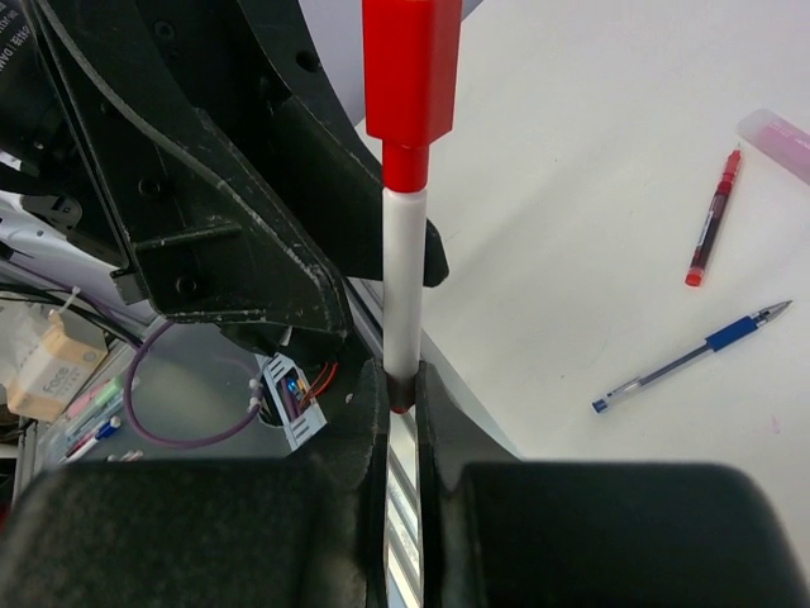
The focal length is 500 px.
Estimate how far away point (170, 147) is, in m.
0.116
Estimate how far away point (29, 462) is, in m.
0.734
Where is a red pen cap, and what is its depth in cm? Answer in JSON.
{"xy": [411, 37], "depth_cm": 7.8}
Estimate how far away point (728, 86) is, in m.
0.404
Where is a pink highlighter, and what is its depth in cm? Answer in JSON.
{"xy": [780, 139], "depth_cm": 35.4}
